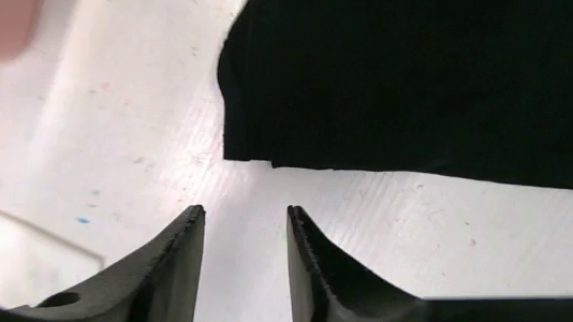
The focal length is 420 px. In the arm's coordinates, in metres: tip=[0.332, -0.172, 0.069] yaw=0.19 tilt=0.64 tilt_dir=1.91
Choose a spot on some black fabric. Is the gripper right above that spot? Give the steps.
Black fabric: pixel (419, 30)
Spot straight below the gripper: (265, 165)
Gap right in the picture ≈ 0.067 m
Gap up in the picture ≈ 0.064 m
Picture right, in the arm's axes = (cos(yaw), sin(yaw)) = (cos(0.19), sin(0.19)) = (0.982, 0.189)
Picture up, in the arm's axes = (-sin(yaw), cos(yaw)) = (-0.189, 0.982)
Move = gap right * picture right + gap up * picture up = 0.067 * (0.982, 0.189) + 0.064 * (-0.189, 0.982) = (0.054, 0.076) m
Goal = tip + move = (0.332, -0.172) + (0.054, 0.076) = (0.386, -0.096) m
Distance to move = sqrt(0.054^2 + 0.076^2) = 0.093 m
Lined up (within 0.02 m)? 0.093 >= 0.02, so no
